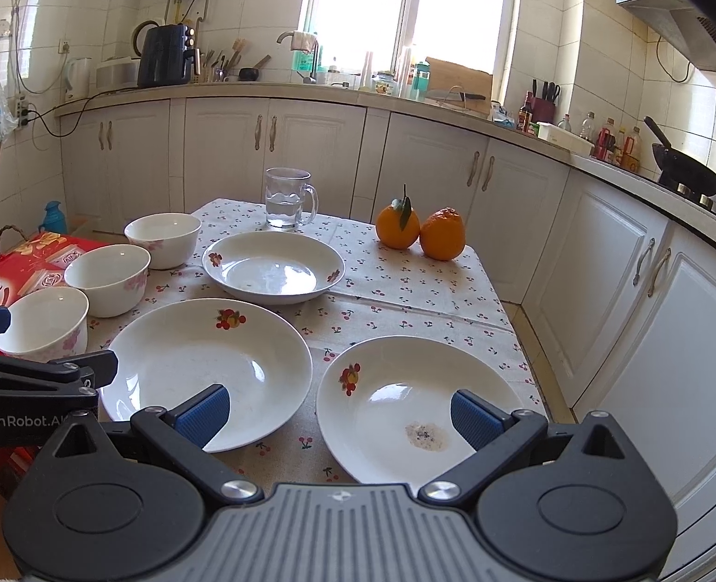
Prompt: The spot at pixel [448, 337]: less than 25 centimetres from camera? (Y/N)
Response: N

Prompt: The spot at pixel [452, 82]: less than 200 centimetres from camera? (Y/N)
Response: Y

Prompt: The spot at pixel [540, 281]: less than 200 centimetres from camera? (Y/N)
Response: Y

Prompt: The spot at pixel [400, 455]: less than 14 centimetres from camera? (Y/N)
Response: N

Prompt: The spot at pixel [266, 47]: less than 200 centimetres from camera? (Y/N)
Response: Y

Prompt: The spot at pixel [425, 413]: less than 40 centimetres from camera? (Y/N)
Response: Y

